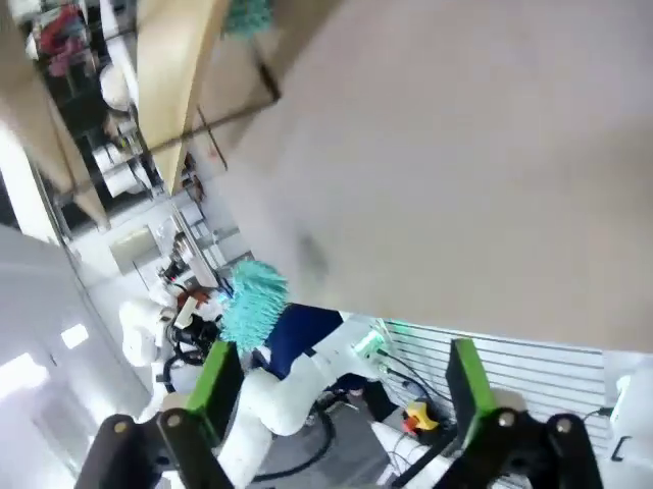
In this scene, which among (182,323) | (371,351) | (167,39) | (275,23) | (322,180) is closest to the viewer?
(167,39)

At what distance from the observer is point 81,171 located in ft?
1.552

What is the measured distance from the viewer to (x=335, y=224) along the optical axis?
0.595 m

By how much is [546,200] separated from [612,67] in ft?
0.422

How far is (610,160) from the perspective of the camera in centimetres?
20.5

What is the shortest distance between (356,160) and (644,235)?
34.4 cm

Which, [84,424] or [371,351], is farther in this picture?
[84,424]

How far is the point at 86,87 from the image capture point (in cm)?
374.2

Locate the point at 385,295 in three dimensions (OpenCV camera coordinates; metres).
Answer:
(0.091, 0.070, 0.574)

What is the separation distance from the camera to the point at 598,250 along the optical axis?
0.804ft

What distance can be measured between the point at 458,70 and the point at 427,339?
0.660 metres

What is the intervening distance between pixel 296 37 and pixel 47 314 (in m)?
4.281

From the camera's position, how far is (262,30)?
0.473 meters

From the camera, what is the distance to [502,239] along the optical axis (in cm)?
33.1

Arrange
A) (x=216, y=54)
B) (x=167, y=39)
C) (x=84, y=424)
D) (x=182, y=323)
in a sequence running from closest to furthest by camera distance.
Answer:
(x=167, y=39) < (x=216, y=54) < (x=182, y=323) < (x=84, y=424)

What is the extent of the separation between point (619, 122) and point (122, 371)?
204.74 inches

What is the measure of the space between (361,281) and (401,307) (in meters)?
0.095

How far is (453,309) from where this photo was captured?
0.447 m

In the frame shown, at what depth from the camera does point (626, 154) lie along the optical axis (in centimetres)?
19.1

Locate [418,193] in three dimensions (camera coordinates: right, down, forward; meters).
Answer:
(0.102, -0.066, 0.400)

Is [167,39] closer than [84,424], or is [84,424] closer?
[167,39]

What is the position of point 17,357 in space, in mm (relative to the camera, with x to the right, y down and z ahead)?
(-2828, 963, 2406)
